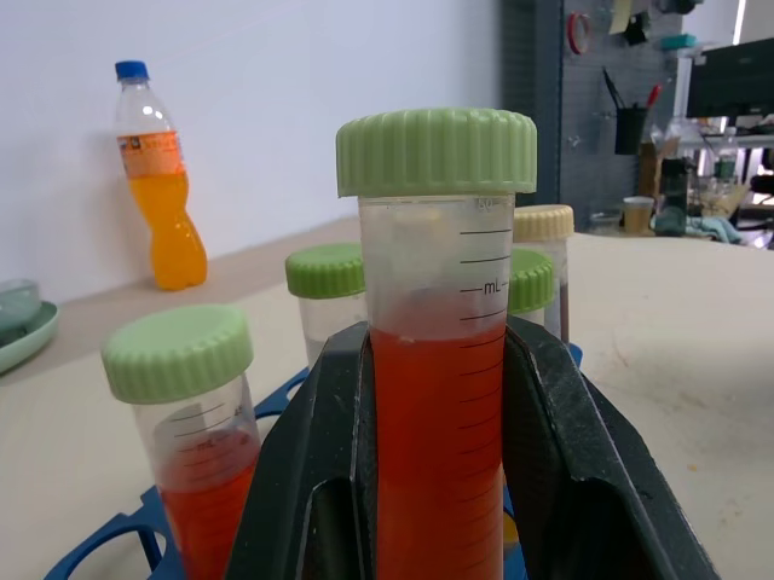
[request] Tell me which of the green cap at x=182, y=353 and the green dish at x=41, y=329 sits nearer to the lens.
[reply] the green cap
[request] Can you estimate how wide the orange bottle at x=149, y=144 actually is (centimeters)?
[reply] approximately 5.8 cm
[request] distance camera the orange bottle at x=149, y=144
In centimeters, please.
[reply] approximately 50.0 cm
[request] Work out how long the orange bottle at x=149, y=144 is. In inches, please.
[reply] approximately 9.6 in
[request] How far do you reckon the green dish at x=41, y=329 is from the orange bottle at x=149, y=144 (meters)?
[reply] approximately 0.216 m
